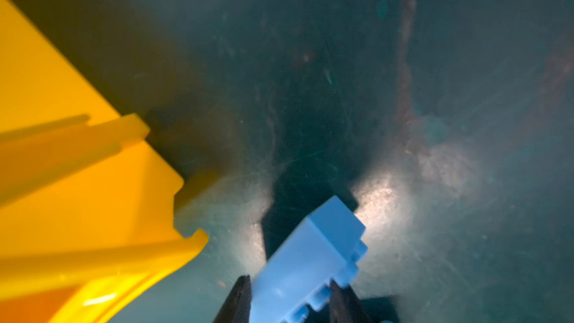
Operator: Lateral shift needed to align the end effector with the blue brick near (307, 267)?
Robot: 1.1 centimeters right
